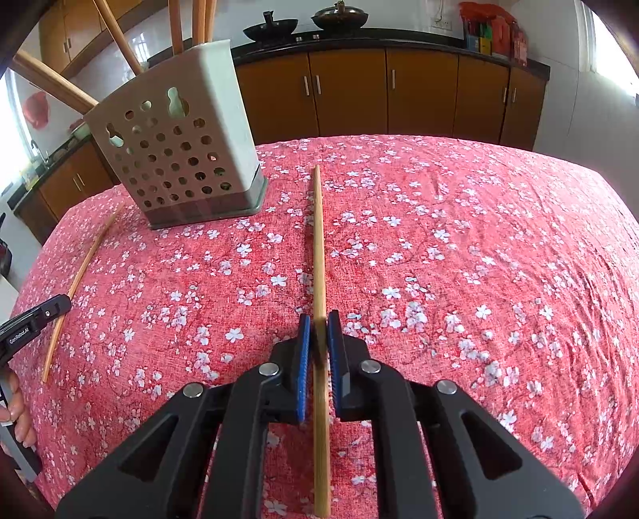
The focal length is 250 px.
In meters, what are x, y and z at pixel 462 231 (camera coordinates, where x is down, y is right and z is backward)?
(-0.021, 0.108, -0.163)

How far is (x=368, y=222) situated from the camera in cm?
17.9

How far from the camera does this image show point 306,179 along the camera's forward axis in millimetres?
227

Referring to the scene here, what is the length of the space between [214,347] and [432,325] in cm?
12.3

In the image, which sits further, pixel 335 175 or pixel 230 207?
pixel 335 175

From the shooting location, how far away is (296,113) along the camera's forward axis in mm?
1117

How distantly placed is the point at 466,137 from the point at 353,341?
1.60 m

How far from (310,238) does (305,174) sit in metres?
0.09

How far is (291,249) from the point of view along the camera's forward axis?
0.17 metres

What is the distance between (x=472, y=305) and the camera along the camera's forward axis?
12.4 cm

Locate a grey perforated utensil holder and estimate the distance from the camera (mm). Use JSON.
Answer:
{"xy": [184, 159], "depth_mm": 157}

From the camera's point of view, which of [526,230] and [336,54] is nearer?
[526,230]

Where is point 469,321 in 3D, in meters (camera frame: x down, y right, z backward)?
(0.035, 0.085, -0.118)

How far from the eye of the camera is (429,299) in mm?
132

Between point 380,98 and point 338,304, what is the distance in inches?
50.74

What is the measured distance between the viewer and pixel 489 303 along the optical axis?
0.402 feet

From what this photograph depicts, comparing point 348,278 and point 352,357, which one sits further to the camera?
point 348,278

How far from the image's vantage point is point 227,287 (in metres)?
0.15
